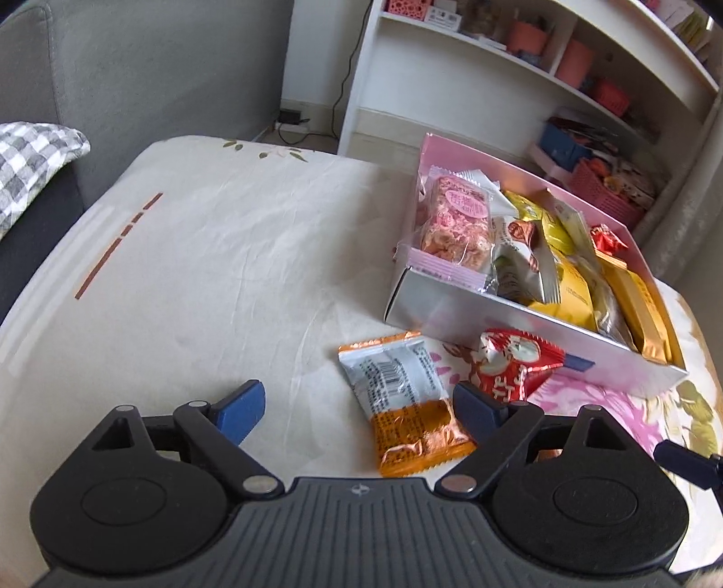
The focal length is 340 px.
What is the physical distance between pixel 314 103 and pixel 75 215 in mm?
881

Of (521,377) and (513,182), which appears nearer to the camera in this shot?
(521,377)

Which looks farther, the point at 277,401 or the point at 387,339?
the point at 387,339

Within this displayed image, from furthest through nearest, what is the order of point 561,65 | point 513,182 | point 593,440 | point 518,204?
1. point 561,65
2. point 513,182
3. point 518,204
4. point 593,440

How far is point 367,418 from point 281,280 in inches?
3.73

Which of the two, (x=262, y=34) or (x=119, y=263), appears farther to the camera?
(x=262, y=34)

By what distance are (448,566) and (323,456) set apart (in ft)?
0.375

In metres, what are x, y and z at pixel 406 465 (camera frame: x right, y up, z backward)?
(0.022, -0.071, -0.139)

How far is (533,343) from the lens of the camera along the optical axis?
0.169m

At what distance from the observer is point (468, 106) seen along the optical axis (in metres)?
0.935

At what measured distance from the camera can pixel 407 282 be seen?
165 mm

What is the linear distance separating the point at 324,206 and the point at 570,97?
1130mm

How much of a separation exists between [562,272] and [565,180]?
0.940 m

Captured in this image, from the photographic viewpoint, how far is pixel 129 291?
0.169 m

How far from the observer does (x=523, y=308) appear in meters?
0.161

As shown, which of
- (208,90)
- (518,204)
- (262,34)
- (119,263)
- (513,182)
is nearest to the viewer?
(119,263)

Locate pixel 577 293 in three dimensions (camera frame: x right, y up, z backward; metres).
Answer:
(0.142, 0.009, -0.185)

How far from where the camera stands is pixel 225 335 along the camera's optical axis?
16.8 centimetres

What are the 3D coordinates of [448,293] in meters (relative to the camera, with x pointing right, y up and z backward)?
(0.045, 0.007, -0.164)

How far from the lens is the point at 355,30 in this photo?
0.739 metres

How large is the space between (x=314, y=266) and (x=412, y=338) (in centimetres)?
7.5

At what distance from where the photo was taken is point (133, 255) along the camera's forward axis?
18.3cm

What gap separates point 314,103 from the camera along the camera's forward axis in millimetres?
936
